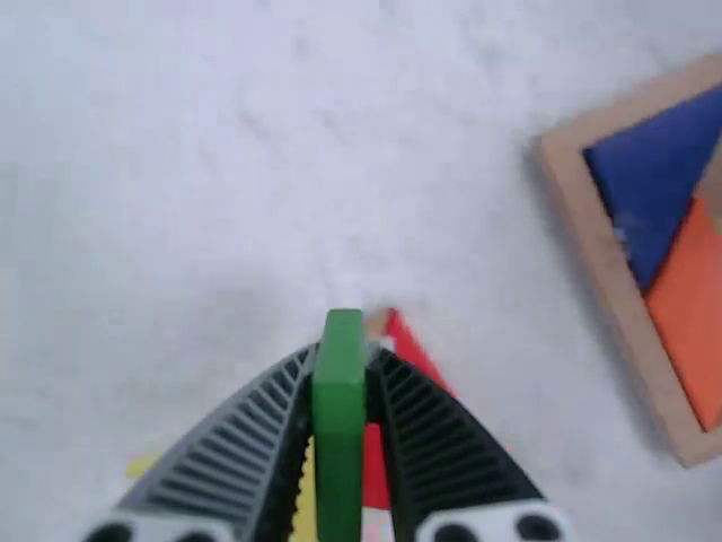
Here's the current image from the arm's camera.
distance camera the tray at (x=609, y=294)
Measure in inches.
6.4 inches

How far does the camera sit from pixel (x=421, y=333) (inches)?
6.8 inches

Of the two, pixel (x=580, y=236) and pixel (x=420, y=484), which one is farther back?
pixel (x=580, y=236)

